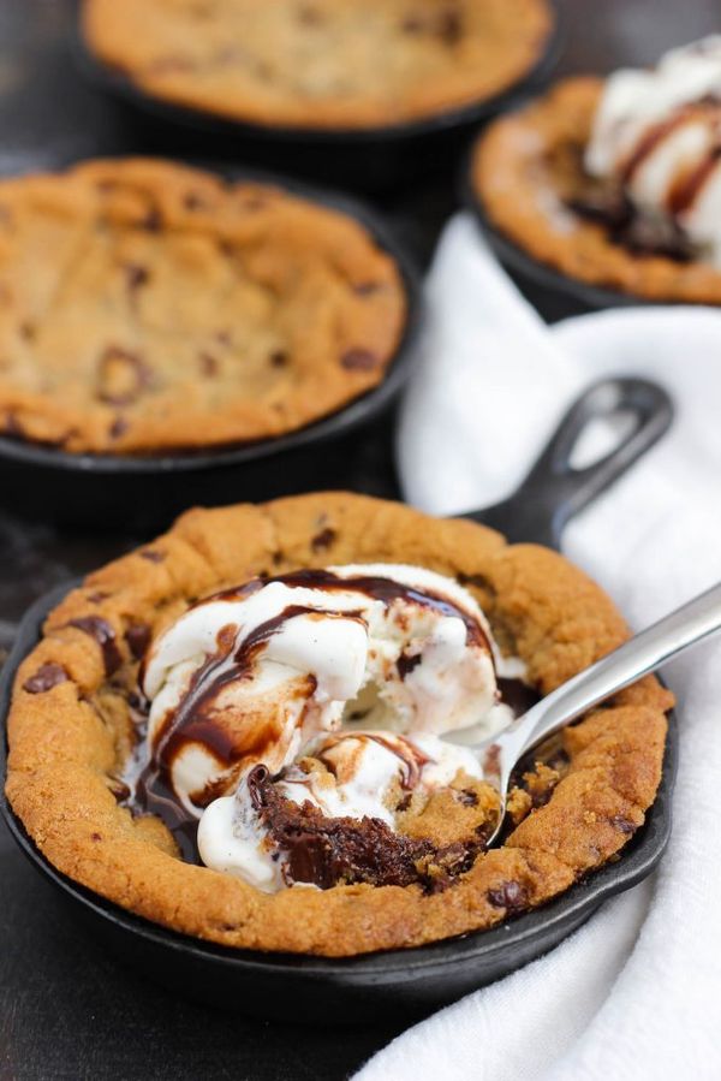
> Find the depth of the cast iron skillet near [327, 146].
around 554 millimetres
> Roughly how long would you say the vanilla ice cream scoop near [310, 670] is?
around 62 millimetres
> I want the one farther from the camera, the skillet handle near [589, 481] or the vanilla ice cream scoop near [310, 670].
the skillet handle
